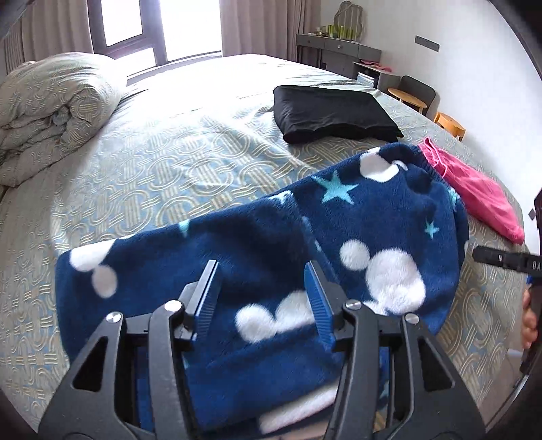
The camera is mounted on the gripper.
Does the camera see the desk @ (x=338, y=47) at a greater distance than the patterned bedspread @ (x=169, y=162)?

yes

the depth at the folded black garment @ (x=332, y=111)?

That's 37.8 cm.

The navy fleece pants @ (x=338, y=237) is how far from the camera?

Around 19.3 cm.

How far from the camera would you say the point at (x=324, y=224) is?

The point at (x=324, y=224) sits about 20.5 cm away.

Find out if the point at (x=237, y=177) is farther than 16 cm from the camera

yes

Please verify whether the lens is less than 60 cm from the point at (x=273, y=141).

yes

